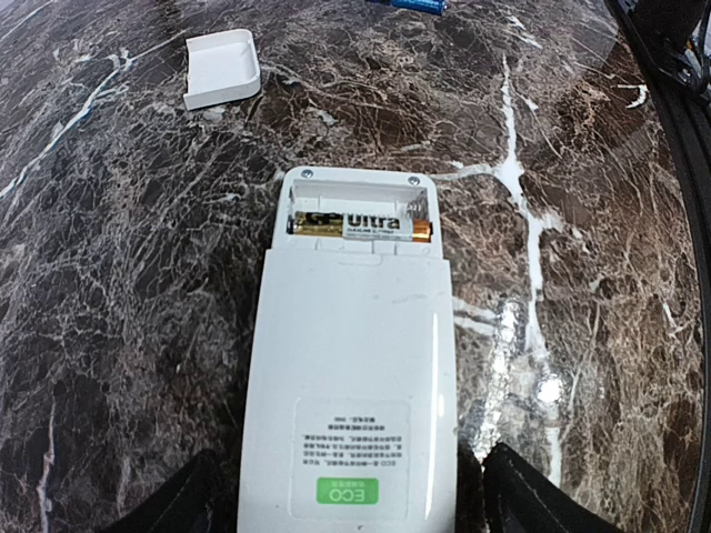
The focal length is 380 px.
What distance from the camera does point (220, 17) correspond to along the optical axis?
0.20 meters

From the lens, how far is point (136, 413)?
0.10m

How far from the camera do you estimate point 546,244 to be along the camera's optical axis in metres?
0.13

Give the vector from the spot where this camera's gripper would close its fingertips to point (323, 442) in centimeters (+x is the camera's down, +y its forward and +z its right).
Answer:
(-1.2, -0.7, -0.8)

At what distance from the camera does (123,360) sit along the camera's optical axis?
108 millimetres

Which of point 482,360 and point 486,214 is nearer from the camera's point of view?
point 482,360

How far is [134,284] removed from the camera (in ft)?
0.39

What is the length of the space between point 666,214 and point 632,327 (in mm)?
75

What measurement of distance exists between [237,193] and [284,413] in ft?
0.28

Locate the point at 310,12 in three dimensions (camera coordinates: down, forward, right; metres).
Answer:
(-0.160, 0.201, -0.022)

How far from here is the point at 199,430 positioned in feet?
0.33

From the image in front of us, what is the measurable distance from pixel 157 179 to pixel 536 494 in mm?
163

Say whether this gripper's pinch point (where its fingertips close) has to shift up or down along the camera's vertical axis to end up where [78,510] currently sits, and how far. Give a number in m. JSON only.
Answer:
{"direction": "down", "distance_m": 0.025}

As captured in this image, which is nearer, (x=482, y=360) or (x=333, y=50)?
(x=482, y=360)

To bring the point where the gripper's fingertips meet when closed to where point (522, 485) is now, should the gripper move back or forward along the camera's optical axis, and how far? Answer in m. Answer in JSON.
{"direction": "back", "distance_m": 0.024}

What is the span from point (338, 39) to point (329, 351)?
0.17 meters

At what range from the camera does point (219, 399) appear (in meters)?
0.10

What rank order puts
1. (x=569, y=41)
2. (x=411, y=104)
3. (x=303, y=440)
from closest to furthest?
(x=303, y=440) < (x=411, y=104) < (x=569, y=41)

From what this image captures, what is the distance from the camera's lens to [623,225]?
0.456 ft

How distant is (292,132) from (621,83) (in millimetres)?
227

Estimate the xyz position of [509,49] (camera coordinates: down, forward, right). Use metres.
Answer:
(-0.135, 0.194, 0.101)

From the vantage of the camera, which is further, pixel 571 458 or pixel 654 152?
pixel 654 152

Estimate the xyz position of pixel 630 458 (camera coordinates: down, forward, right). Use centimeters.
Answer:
(6.7, 9.7, 10.1)

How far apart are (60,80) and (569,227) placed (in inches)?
11.66

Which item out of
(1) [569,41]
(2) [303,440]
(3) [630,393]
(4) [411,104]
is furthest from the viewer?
(1) [569,41]

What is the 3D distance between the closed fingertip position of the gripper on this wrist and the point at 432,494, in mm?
22

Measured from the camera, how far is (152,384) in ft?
0.35
